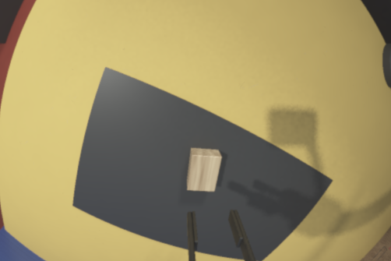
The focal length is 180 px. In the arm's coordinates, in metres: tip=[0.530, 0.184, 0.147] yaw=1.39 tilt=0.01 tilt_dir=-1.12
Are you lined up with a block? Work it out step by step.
Block: at (203, 169)
Going straight down, the gripper lands at: (203, 172)
Error right in the picture ≈ 0.000 m
Error up in the picture ≈ 0.003 m
Picture right, in the arm's axes = (cos(yaw), sin(yaw)) = (cos(1.39), sin(1.39)) = (0.180, 0.984)
Picture up, in the arm's axes = (-sin(yaw), cos(yaw)) = (-0.984, 0.180)
Move = error right × picture right + error up × picture up = 0.000 × (0.180, 0.984) + 0.003 × (-0.984, 0.180) = (-0.003, 0.001) m
Goal = tip + move = (0.530, 0.184) + (-0.003, 0.001) = (0.527, 0.185) m
Distance to move = √((-0.003)² + 0.001²) = 0.003 m
Lined up (within 0.02 m)? 0.003 < 0.02, so yes
